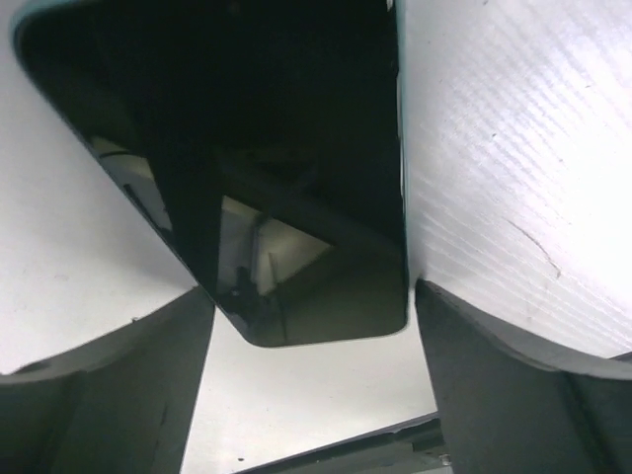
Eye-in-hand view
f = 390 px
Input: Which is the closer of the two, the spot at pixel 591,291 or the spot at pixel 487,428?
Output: The spot at pixel 487,428
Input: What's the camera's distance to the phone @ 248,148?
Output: 9 cm
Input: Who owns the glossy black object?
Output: The photo can't tell me who owns it.
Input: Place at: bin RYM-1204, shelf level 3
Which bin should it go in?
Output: It should go in bin RYM-1204.
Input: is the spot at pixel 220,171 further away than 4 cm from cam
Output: Yes
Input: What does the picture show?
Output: A glossy black, phone-like object with a pale edge is seen close up between two dark gripper fingers above a whitish surface.
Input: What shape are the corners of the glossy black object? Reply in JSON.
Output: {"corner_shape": "rounded"}
